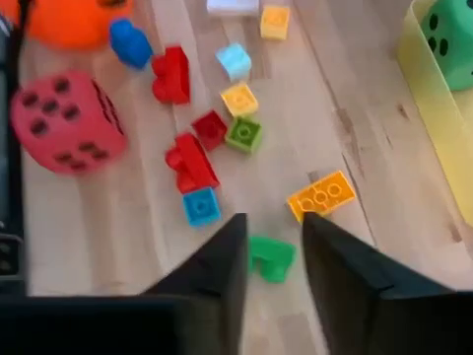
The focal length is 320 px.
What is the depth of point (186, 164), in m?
0.33
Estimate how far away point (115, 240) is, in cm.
34.4
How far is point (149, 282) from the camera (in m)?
0.33
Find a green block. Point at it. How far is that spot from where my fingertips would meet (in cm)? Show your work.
Where the fingertips would meet: at (281, 230), depth ≈ 10.9 cm
Green block: at (272, 257), depth ≈ 30.0 cm
Ahead = object depth - fingertip depth = 30.0 - 10.9 = 19.1 cm
Right of the fingertips ≈ 1.0 cm
Down from the fingertips ≈ 5.8 cm
Total distance = sqrt(ahead^2 + right^2 + down^2) = sqrt(19.1^2 + 1.0^2 + 5.8^2) = 20.0 cm
